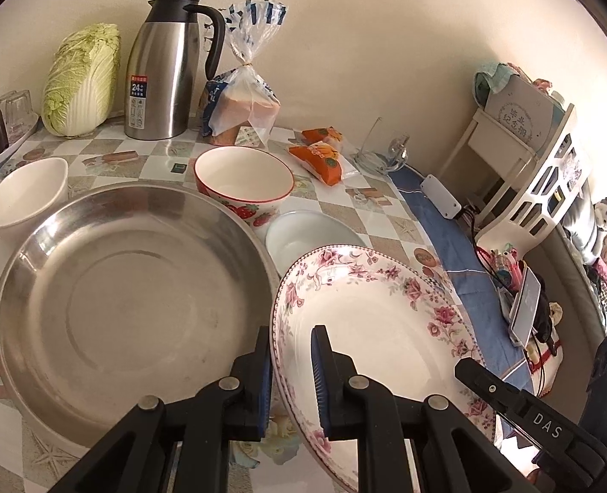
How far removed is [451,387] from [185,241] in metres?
0.26

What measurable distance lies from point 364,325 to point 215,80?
1.458 feet

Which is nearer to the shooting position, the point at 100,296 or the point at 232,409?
the point at 232,409

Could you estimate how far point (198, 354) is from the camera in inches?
6.51

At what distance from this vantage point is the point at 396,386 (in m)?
0.15

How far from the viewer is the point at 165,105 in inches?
13.55

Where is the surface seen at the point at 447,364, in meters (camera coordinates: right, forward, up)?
(0.119, 0.174, -0.093)

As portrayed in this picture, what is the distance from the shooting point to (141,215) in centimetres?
21.3

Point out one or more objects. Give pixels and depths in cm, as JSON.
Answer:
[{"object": "strawberry bowl", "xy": [244, 182], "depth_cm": 33.2}, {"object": "small pale dish", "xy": [308, 233], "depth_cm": 28.1}, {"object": "steel basin", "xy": [133, 289], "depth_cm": 17.6}, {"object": "thermos", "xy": [167, 67], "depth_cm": 29.7}, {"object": "floral plate", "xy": [376, 314], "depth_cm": 18.9}]

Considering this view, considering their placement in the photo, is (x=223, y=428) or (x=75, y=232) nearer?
(x=223, y=428)

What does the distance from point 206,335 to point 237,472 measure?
0.11 meters

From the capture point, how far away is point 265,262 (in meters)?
0.20

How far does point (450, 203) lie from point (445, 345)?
469 mm

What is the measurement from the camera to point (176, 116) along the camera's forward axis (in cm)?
37.5

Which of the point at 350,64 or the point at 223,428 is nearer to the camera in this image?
the point at 223,428

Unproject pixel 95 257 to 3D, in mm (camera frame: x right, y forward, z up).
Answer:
(-180, 175, -6)

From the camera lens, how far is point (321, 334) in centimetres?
11.1

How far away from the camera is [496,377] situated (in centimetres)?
13.1
